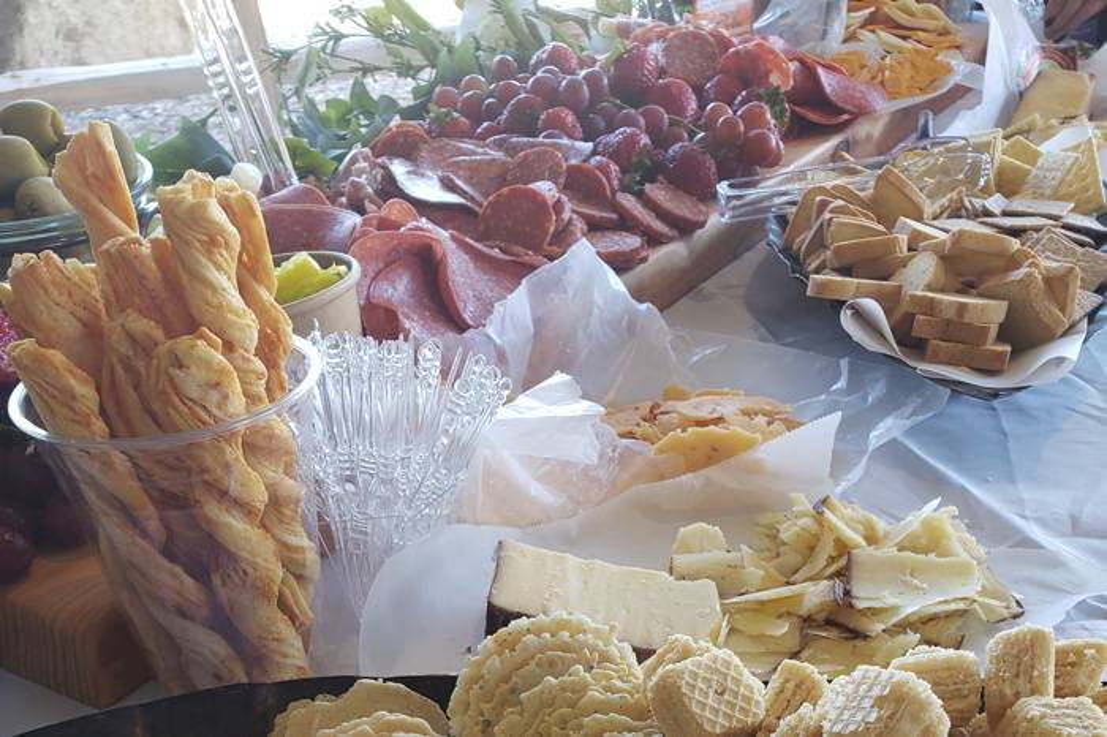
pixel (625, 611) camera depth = 60.9cm
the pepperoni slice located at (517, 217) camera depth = 93.2cm
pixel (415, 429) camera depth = 67.1cm
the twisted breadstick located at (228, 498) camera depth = 57.6cm
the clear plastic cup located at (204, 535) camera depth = 57.8cm
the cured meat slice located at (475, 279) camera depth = 88.0cm
